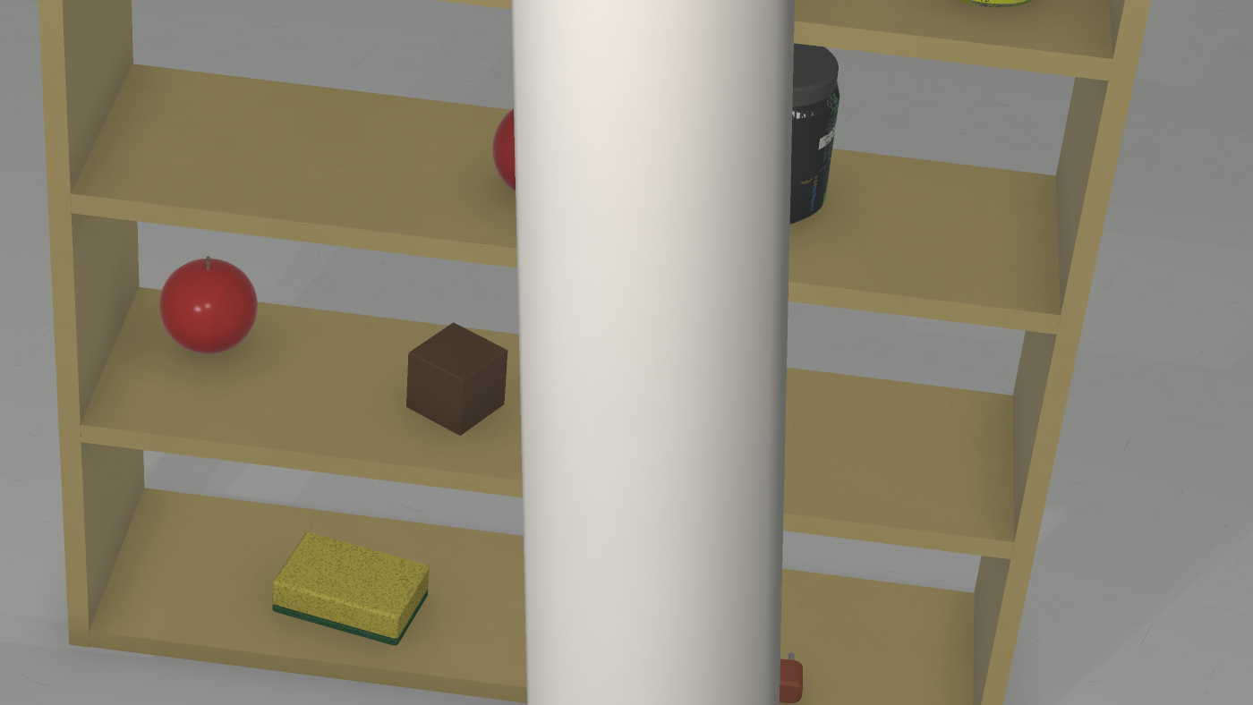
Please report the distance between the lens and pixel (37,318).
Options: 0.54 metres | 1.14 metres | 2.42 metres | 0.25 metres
2.42 metres
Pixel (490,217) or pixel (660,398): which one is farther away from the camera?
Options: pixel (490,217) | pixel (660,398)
pixel (490,217)
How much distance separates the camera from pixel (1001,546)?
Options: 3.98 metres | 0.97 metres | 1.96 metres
1.96 metres
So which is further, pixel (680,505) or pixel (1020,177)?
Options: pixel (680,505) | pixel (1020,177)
pixel (1020,177)
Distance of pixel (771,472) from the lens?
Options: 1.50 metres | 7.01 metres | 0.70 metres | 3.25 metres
0.70 metres
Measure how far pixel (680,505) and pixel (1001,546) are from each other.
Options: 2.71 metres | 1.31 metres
1.31 metres
